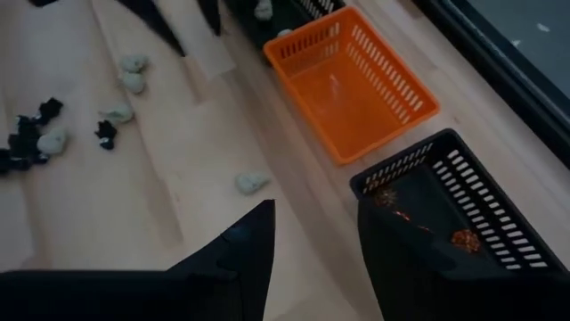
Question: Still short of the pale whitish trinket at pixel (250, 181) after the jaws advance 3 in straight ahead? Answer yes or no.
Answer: yes

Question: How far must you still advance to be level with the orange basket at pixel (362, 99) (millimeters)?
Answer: Close to 246 mm.

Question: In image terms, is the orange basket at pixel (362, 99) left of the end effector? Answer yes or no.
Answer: no

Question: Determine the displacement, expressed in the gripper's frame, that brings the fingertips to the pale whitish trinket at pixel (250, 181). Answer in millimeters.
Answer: Move the gripper 48 mm left, 67 mm down and 176 mm forward.

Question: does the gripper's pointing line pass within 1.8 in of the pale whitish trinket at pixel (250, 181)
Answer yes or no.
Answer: no

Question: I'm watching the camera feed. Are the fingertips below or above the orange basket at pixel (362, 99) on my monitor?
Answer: In the camera image, the fingertips are below the orange basket at pixel (362, 99).

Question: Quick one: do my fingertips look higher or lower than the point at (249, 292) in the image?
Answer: In the image, the fingertips appear higher than the point at (249, 292).

